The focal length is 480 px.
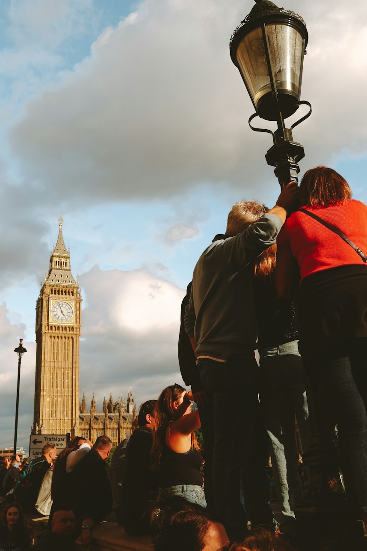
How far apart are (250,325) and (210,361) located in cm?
32

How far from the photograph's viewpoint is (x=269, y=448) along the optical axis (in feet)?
10.8

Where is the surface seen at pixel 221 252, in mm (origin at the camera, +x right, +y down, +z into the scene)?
(233, -141, 2956)

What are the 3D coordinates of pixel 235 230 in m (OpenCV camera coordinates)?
(0.34, -0.30, 3.21)

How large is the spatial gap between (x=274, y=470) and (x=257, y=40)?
120 inches

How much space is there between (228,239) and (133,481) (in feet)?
6.56

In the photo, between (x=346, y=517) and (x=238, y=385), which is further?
(x=238, y=385)

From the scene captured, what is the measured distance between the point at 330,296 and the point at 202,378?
36.5 inches

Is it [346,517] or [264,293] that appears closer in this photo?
[346,517]

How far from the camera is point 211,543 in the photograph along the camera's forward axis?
68.5 inches

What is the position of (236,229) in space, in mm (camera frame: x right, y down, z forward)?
(352, -305, 3204)

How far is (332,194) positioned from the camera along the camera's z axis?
8.63ft

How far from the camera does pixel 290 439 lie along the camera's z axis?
3.25 metres

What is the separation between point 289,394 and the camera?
3275 millimetres

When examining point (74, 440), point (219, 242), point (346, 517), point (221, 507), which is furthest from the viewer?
point (74, 440)

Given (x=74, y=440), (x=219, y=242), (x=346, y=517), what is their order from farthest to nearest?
(x=74, y=440), (x=219, y=242), (x=346, y=517)

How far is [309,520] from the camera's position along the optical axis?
222 cm

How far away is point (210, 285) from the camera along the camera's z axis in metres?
2.97

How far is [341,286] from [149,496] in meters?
2.20

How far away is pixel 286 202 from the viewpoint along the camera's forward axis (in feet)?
9.41

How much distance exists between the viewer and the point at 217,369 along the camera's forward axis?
2.72m

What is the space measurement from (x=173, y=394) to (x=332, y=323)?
5.47ft
